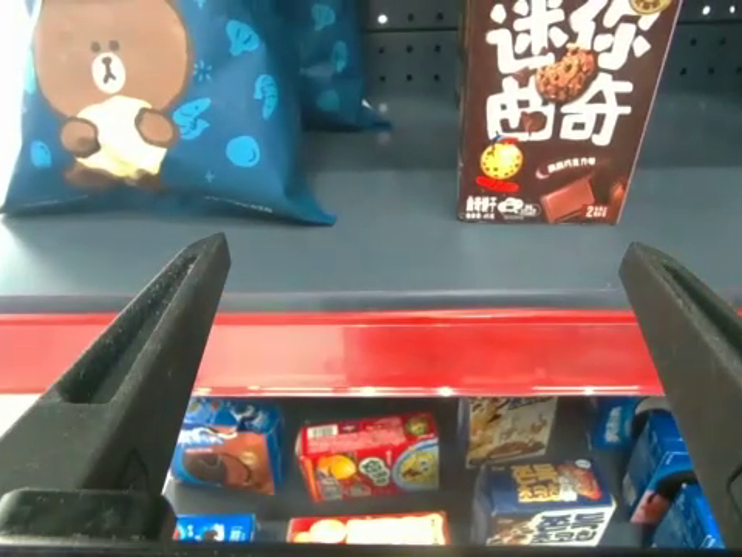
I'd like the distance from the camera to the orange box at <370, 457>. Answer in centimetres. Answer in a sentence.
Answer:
Along the camera's viewing axis, the orange box at <370, 457> is 58.5 centimetres out.
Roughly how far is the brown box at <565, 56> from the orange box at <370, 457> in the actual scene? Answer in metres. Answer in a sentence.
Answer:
Going straight from the brown box at <565, 56> to the orange box at <370, 457> covers 0.475 metres.
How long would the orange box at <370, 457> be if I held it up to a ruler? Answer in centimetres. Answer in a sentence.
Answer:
Measured along its longest side, the orange box at <370, 457> is about 16.1 centimetres.
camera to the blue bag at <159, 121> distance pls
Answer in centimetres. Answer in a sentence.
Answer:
The camera is separated from the blue bag at <159, 121> by 27.7 centimetres.
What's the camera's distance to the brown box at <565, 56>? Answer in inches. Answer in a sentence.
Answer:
In camera coordinates, the brown box at <565, 56> has a depth of 9.5 inches.
